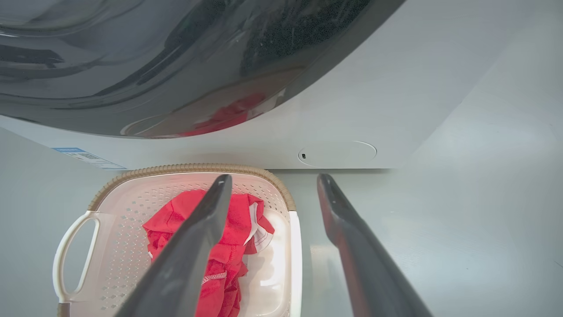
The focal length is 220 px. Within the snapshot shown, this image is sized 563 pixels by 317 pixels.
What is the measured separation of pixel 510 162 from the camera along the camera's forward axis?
0.340 metres

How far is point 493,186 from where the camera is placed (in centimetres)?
33.4

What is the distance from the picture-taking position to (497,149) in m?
0.352

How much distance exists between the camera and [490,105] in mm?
380

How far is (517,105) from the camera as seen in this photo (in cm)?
36.6

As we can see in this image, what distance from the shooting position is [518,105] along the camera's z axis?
366 mm

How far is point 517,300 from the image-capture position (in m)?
0.275
